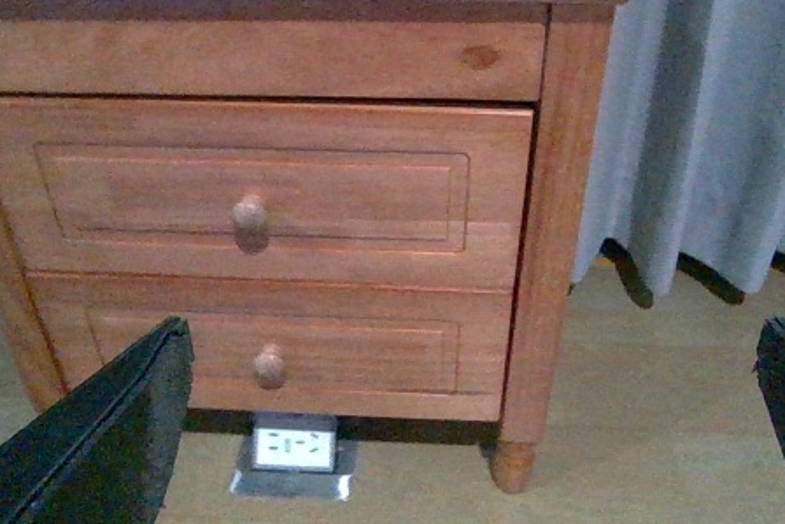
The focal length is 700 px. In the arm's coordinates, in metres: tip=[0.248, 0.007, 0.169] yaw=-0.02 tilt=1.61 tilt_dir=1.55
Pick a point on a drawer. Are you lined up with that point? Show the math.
Drawer: at (253, 197)
Spot straight below the gripper: below the image
Error right in the image ≈ -0.128 m
Error up in the image ≈ 0.355 m
Image right, in the arm's axes = (cos(yaw), sin(yaw)) = (cos(-0.02), sin(-0.02)) = (1.000, -0.020)
Image up, in the arm's axes = (-sin(yaw), cos(yaw)) = (0.020, 1.000)
Move = error right · image right + error up · image up = -0.128 · (1.000, -0.020) + 0.355 · (0.020, 1.000) = (-0.121, 0.358) m
Target = tip + move = (0.248, 0.007) + (-0.121, 0.358) = (0.127, 0.365) m
Distance to move = √((-0.121)² + 0.358²) = 0.378 m
Lined up (within 0.02 m)? 0.378 ≥ 0.02, so no
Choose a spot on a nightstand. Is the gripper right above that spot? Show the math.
Nightstand: at (538, 163)
Spot straight below the gripper: below the image
Error right in the image ≈ 0.069 m
Error up in the image ≈ 0.341 m
Image right, in the arm's axes = (cos(yaw), sin(yaw)) = (cos(-0.02), sin(-0.02)) = (1.000, -0.020)
Image up, in the arm's axes = (-sin(yaw), cos(yaw)) = (0.020, 1.000)
Move = error right · image right + error up · image up = 0.069 · (1.000, -0.020) + 0.341 · (0.020, 1.000) = (0.076, 0.340) m
Target = tip + move = (0.248, 0.007) + (0.076, 0.340) = (0.324, 0.347) m
Distance to move = √(0.076² + 0.340²) = 0.348 m
Lined up (within 0.02 m)? 0.348 ≥ 0.02, so no
